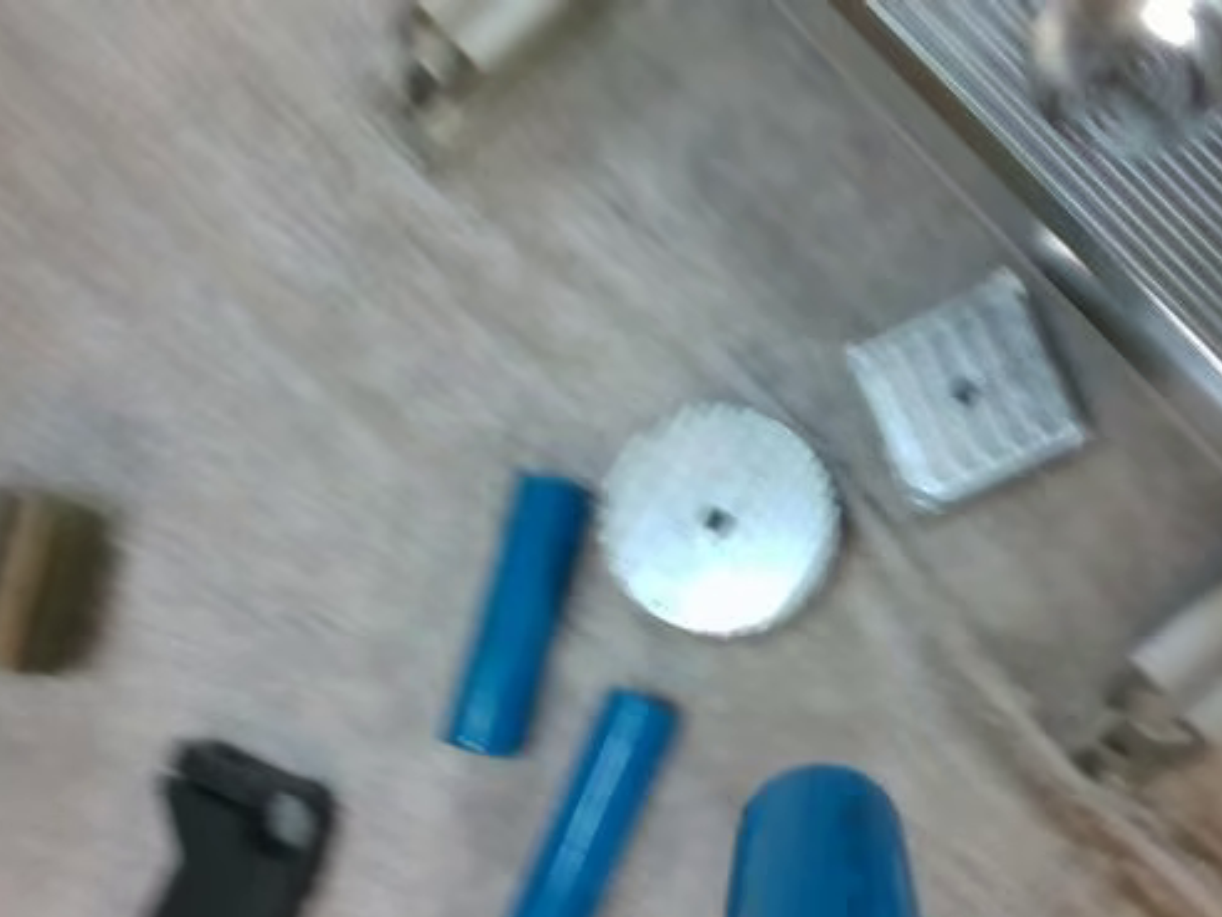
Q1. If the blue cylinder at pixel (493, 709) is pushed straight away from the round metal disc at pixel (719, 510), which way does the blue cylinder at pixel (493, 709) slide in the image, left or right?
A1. Left.

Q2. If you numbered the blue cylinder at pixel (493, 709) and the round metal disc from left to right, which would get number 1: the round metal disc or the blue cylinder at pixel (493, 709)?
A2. The blue cylinder.

